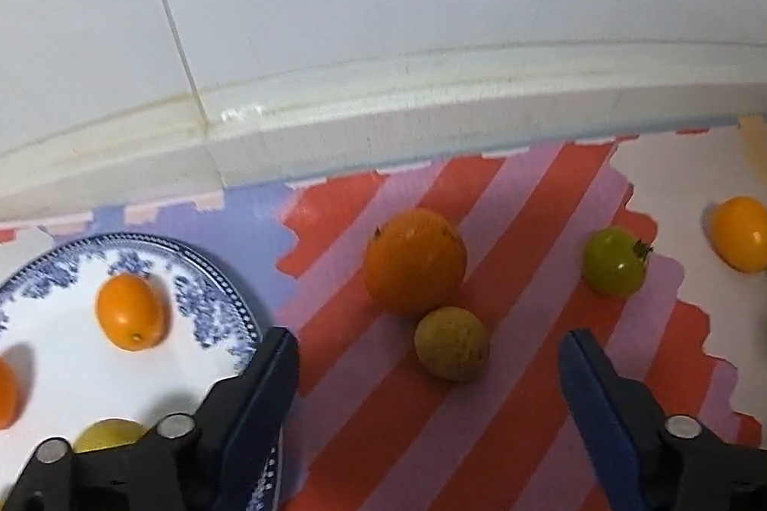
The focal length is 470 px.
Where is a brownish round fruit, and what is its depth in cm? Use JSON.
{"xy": [451, 343], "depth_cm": 15.2}
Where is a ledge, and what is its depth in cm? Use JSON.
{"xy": [434, 94], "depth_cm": 21.2}
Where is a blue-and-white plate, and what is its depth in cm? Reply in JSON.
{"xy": [206, 306], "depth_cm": 17.3}
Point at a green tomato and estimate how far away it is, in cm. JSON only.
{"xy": [615, 260], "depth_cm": 16.8}
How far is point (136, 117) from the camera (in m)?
0.195
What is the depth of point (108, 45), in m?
0.166
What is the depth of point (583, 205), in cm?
21.4
